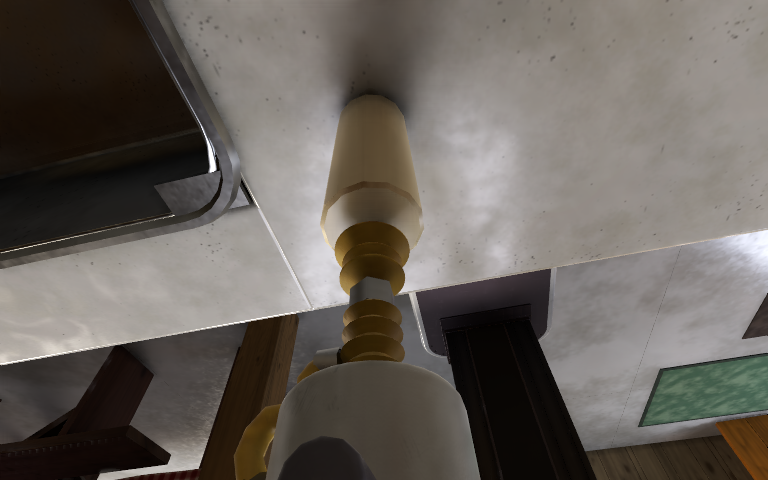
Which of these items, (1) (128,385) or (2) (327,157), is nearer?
(2) (327,157)

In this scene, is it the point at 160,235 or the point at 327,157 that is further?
the point at 160,235

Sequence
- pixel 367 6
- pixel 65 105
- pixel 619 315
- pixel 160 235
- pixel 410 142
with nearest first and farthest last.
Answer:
pixel 367 6, pixel 410 142, pixel 160 235, pixel 65 105, pixel 619 315

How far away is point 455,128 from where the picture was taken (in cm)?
21.2

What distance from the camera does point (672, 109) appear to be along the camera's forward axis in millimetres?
208

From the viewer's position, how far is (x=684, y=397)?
7.175 ft

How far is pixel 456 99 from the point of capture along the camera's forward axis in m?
0.20

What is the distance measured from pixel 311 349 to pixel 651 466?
7.963 feet

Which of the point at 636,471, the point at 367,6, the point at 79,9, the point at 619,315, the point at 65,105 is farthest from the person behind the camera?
the point at 636,471

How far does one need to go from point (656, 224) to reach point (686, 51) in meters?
0.11

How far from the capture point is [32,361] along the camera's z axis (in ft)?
5.93

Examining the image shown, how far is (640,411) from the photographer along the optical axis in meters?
2.29

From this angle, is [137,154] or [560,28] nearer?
[560,28]

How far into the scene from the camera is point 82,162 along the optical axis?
373 mm

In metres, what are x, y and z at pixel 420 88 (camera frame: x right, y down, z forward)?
(0.019, -0.080, 0.197)

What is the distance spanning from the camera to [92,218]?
10.23 inches

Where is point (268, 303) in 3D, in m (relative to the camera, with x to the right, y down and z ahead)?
(-0.091, 0.050, 0.296)

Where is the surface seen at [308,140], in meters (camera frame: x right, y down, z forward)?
(-0.043, -0.057, 0.213)

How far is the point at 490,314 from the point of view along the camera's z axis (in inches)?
51.02

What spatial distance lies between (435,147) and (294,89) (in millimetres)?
84

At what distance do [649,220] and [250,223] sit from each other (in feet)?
0.89

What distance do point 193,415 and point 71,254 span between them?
2.33 m

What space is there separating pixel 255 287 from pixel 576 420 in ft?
8.75
